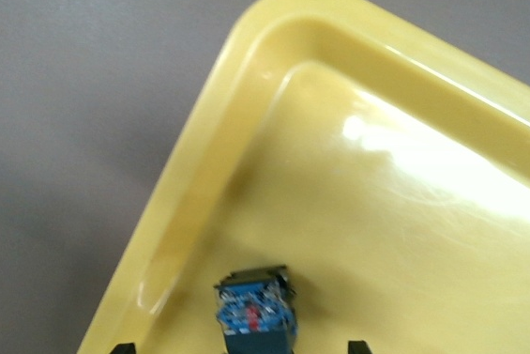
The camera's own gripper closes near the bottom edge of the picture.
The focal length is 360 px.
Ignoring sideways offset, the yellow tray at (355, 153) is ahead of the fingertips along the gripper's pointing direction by 23 millimetres.
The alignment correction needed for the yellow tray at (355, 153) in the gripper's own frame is 54 millimetres to the right and 88 millimetres up.
